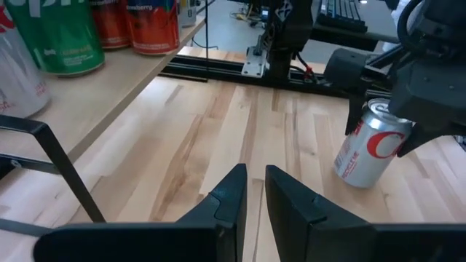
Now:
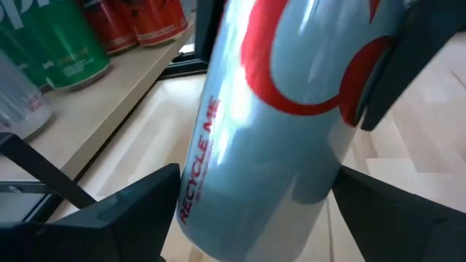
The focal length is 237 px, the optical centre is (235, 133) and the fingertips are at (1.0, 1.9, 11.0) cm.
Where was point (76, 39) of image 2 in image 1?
[82, 37]
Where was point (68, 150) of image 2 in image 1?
[70, 139]
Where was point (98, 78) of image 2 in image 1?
[91, 72]
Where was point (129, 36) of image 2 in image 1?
[125, 38]
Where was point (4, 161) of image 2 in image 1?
[5, 138]
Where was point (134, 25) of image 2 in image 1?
[133, 33]
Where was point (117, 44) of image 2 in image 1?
[111, 42]
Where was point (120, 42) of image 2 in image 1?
[114, 41]
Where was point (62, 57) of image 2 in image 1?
[66, 49]
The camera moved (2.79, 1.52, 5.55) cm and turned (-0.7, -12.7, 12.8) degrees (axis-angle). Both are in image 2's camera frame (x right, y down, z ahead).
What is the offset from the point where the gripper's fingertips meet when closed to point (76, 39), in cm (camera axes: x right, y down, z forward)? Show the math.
In image 1: (82, 37)
Lens distortion: small
Without the rotation = (82, 37) rotated by (0.7, 12.7, -12.8) degrees = (132, 72)
Disparity in x = 132 - 76 = 56 px
Pixels from centre = 132 - 235 = -103 px
Depth = (focal length * move right - pixels from centre * move ahead) / disparity = (237 * 2.79 - (-103) * 5.55) / 56 = (661.23 - (-571.65)) / 56 = 1232.88 / 56 = 22.0 cm
Right of the camera ≈ -14.9 cm
Down from the camera ≈ -8.8 cm
Offset = (right, down, depth) - fingertips = (-14.9, -8.8, 22.0) - (1.0, 1.9, 11.0) = (-15.9, -10.7, 11.0) cm
Between the fingers? no
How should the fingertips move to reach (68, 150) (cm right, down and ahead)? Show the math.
In image 1: (70, 139)
Lens distortion: small
Without the rotation = (70, 139) rotated by (0.7, 12.7, -12.8) degrees = (143, 162)
Disparity in x = 143 - 68 = 75 px
Pixels from centre = 143 - 235 = -92 px
Depth = (focal length * move right - pixels from centre * move ahead) / disparity = (237 * 2.79 - (-92) * 5.55) / 75 = (661.23 - (-510.6)) / 75 = 1171.83 / 75 = 15.6 cm
Right of the camera ≈ -11.2 cm
Down from the camera ≈ 1.1 cm
Offset = (right, down, depth) - fingertips = (-11.2, 1.1, 15.6) - (1.0, 1.9, 11.0) = (-12.2, -0.8, 4.6) cm
Between the fingers? no
